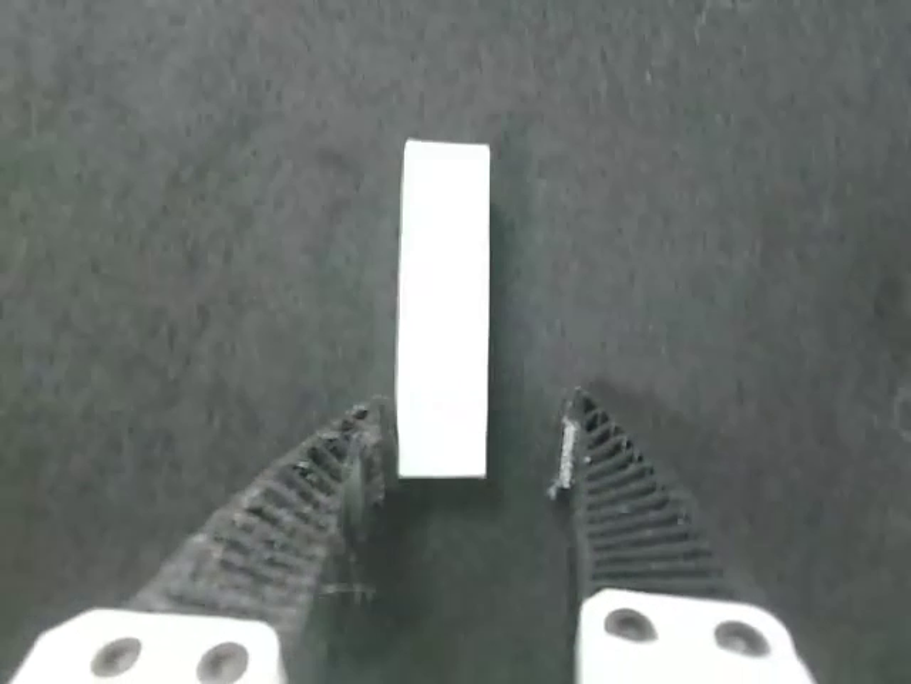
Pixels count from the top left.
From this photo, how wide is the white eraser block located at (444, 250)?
1.7 cm.
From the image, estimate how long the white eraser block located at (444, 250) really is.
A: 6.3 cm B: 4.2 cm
A
